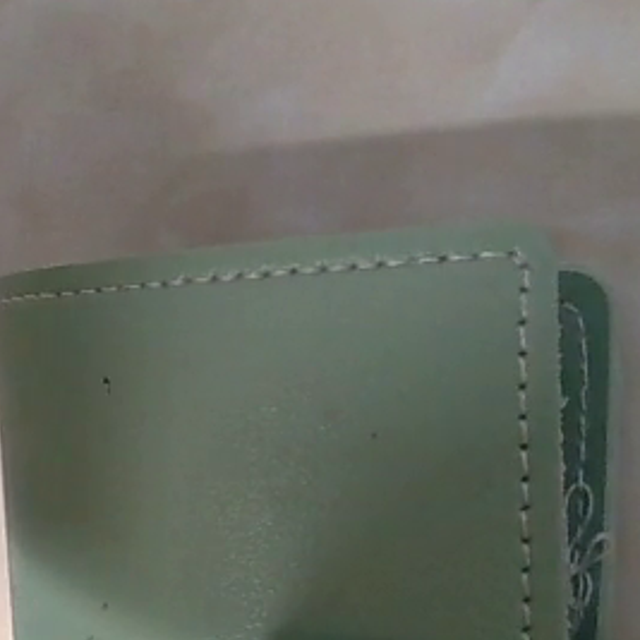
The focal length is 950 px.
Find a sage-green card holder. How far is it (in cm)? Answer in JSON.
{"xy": [310, 466], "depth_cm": 9.4}
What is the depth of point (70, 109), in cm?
13.8
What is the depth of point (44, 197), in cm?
14.1
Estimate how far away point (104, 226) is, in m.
0.137
